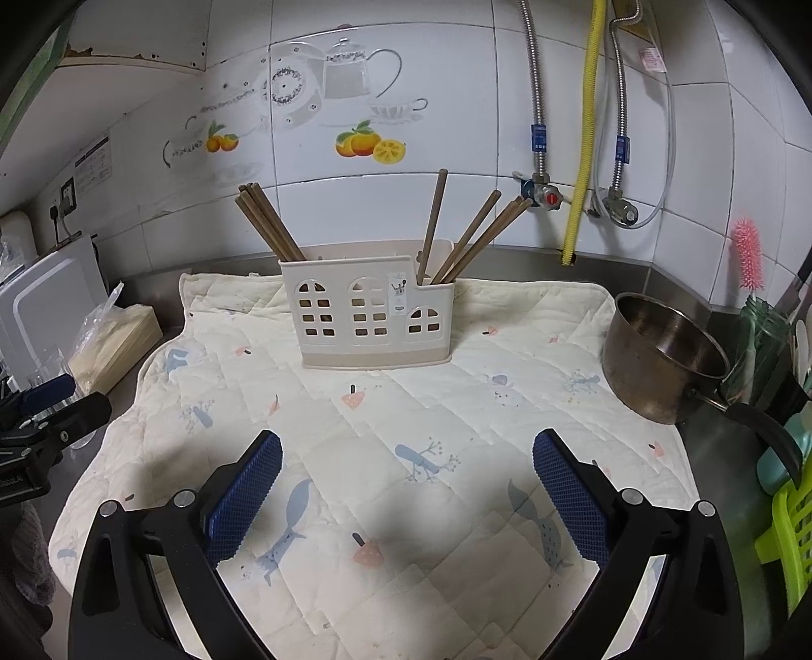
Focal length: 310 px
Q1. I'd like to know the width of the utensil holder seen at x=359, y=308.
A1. 18.9 centimeters

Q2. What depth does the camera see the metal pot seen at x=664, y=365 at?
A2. 24.3 centimeters

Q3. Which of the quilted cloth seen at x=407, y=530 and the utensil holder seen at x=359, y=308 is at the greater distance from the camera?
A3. the utensil holder

